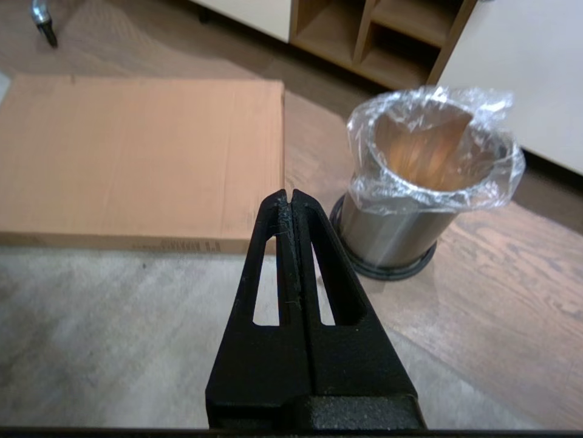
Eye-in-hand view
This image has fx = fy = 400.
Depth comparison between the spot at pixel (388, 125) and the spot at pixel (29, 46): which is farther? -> The spot at pixel (29, 46)
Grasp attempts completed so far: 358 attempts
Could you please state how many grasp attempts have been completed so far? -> 358 attempts
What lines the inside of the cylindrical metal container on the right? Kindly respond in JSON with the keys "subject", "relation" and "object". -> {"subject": "clear plastic bag", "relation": "in", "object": "cylindrical metal container"}
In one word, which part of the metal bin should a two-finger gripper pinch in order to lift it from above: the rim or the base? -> Rim
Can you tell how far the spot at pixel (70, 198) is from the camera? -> 797 mm
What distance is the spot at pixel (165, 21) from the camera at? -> 1281 mm
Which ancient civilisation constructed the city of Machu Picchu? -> Machu Picchu was constructed by the Inca civilisation.
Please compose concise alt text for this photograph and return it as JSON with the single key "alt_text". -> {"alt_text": "A black gripper points toward a flat cardboard box and a lined metal bin on the floor."}
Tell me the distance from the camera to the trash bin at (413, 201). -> 575 mm
